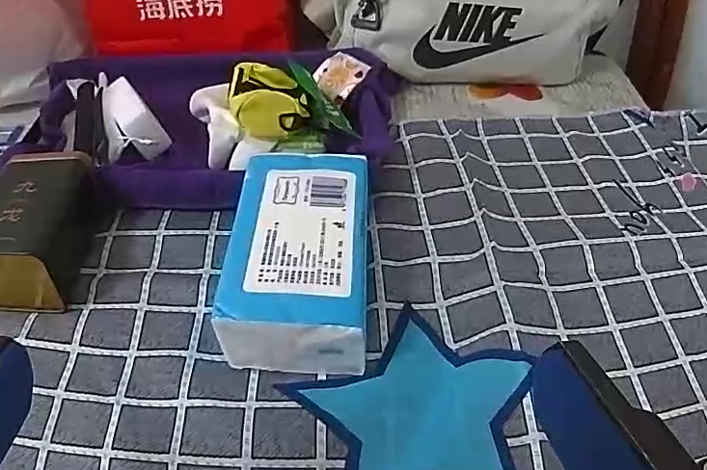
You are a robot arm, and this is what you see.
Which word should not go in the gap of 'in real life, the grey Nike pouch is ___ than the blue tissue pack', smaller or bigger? Smaller.
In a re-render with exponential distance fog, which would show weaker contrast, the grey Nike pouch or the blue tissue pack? The grey Nike pouch.
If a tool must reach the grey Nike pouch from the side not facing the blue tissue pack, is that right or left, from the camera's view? Right.
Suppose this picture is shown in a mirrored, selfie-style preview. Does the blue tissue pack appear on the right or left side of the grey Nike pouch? Right.
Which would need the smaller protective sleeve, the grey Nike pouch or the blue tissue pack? The blue tissue pack.
